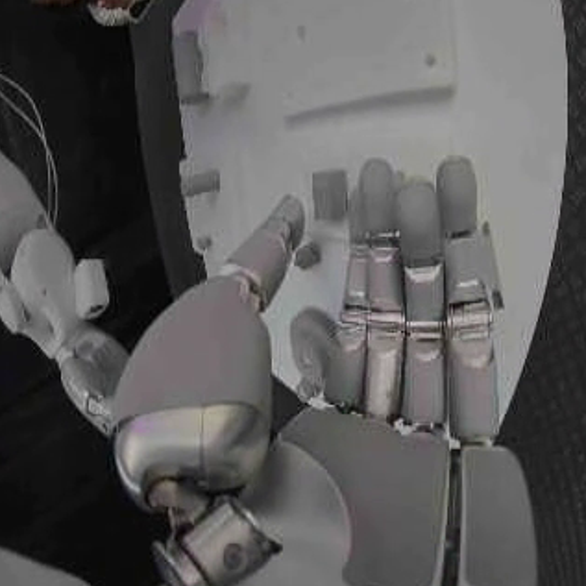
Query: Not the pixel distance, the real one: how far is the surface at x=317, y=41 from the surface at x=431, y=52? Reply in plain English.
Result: Just about 6.7 centimeters.
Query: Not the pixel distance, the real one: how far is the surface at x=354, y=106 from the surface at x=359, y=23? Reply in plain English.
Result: Just about 3.7 centimeters.
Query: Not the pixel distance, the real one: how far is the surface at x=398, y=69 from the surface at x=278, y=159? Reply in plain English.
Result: Just about 10.2 centimeters.
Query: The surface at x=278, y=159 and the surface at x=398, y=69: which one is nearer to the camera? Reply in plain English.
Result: Closer: the surface at x=398, y=69
